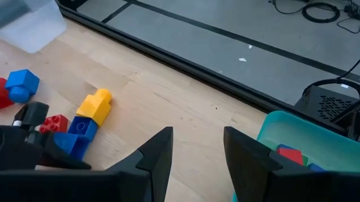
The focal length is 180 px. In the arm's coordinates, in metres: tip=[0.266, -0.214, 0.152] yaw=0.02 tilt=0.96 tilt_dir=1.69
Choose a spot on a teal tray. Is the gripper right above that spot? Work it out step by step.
Teal tray: pixel (304, 139)
Spot straight below the gripper: (204, 182)
Error right in the image: about 0.133 m
Error up in the image: about 0.046 m
Image right, in the arm's axes = (cos(yaw), sin(yaw)) = (cos(0.02), sin(0.02)) = (1.000, 0.020)
Image up, in the arm's axes = (-sin(yaw), cos(yaw)) = (-0.020, 1.000)
Move = error right * image right + error up * image up = 0.133 * (1.000, 0.020) + 0.046 * (-0.020, 1.000) = (0.132, 0.049) m
Target = tip + move = (0.266, -0.214) + (0.132, 0.049) = (0.398, -0.165) m
Distance to move = sqrt(0.132^2 + 0.049^2) = 0.141 m
Lined up (within 0.02 m)? 0.141 >= 0.02, so no
